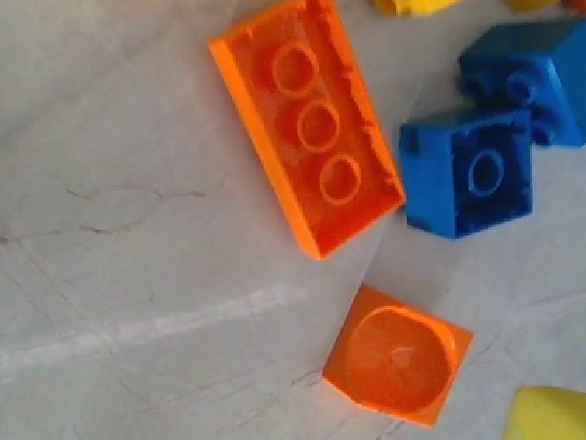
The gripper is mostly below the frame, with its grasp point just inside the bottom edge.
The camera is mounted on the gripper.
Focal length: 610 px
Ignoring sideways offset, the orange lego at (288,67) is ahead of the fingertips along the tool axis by 8.4 cm.
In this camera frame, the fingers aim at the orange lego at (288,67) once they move up.
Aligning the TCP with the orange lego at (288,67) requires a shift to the right.
